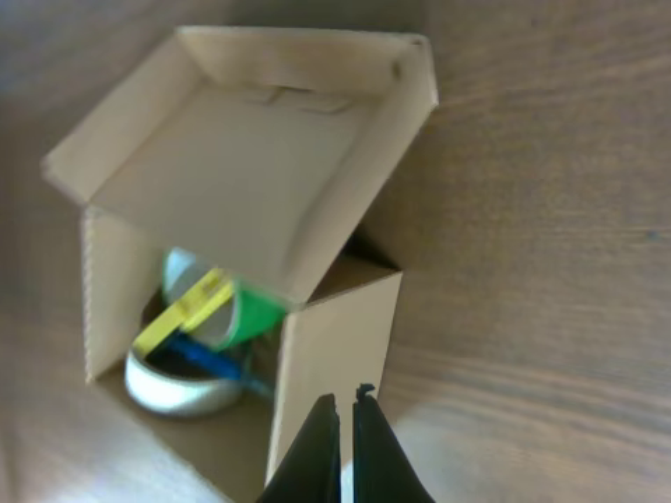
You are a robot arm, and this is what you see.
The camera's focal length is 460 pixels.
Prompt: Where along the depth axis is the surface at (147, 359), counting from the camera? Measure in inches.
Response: 12.8 in

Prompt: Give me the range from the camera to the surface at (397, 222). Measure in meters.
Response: 0.274 m

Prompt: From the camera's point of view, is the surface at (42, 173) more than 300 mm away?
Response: Yes

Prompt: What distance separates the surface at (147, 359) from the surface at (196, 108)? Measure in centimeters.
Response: 17.9 cm

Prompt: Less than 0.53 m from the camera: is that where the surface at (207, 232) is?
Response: Yes

